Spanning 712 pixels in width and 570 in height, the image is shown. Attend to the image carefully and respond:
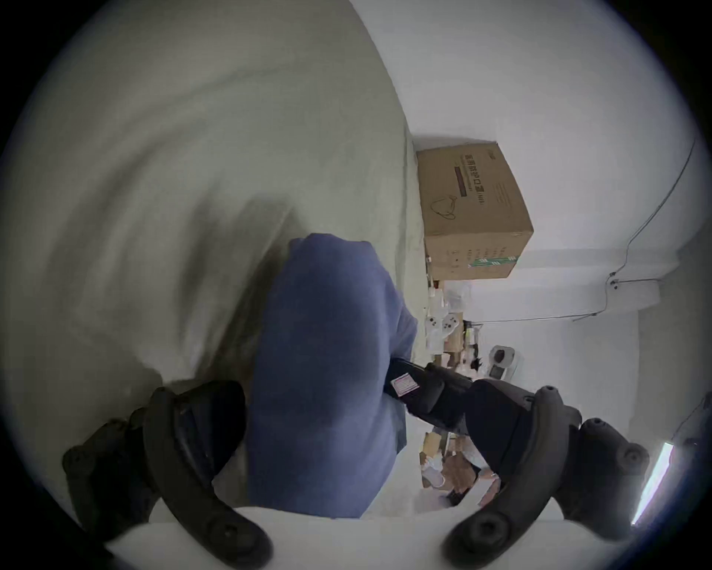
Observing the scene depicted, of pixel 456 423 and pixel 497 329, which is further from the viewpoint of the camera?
pixel 497 329

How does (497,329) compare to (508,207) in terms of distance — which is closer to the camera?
(508,207)

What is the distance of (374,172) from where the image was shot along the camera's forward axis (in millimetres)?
264

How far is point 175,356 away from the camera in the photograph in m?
0.054

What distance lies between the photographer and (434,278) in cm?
124.7

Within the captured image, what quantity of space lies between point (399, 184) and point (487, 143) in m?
0.990

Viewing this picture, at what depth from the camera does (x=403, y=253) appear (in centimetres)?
39.3

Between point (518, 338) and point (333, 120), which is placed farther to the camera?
point (518, 338)

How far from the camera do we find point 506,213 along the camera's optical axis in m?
0.725

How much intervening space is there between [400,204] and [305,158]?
12.19 inches

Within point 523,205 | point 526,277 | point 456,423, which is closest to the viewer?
point 456,423

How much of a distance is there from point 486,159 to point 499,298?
2190 millimetres

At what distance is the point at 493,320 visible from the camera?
8.220ft

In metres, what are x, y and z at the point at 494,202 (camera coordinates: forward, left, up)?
(0.760, -0.617, 0.372)

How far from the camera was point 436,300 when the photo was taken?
0.895 m

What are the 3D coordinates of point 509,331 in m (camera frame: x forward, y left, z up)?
(2.418, -2.152, -0.641)

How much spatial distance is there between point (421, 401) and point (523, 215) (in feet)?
3.076

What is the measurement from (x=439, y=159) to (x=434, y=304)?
781 mm

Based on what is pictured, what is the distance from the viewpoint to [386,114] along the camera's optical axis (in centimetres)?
37.7

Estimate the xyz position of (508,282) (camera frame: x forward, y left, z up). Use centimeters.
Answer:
(226.8, -196.8, 4.0)

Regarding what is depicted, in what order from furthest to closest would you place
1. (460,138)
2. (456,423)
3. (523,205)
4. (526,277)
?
(526,277) → (460,138) → (523,205) → (456,423)

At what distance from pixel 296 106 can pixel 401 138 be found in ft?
1.829

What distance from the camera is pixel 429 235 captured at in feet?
2.746
